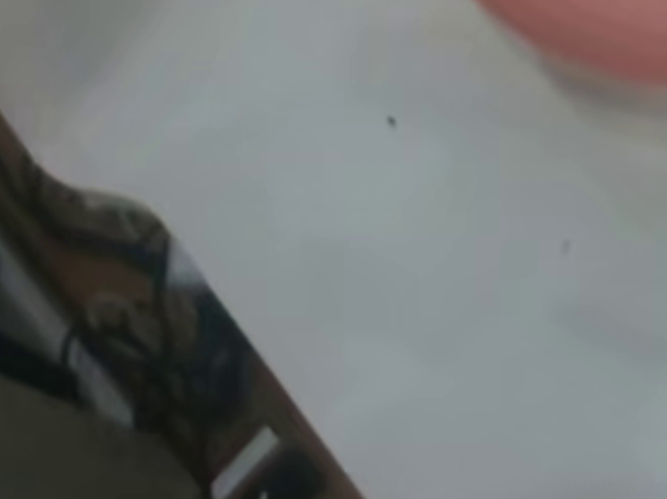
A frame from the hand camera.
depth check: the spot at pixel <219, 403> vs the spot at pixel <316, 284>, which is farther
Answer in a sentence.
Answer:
Of the two, the spot at pixel <219, 403> and the spot at pixel <316, 284>, the farther is the spot at pixel <219, 403>.
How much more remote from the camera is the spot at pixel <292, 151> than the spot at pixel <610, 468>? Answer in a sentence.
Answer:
Depth-wise, the spot at pixel <292, 151> exceeds the spot at pixel <610, 468> by 9.5 cm.
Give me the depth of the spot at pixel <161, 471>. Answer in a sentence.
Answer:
In camera coordinates, the spot at pixel <161, 471> has a depth of 150.8 cm.
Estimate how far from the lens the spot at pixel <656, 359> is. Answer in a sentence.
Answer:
The camera sees the spot at pixel <656, 359> at a depth of 46.0 cm.
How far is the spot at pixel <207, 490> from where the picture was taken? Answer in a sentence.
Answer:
The distance from the camera to the spot at pixel <207, 490> is 161.9 cm.
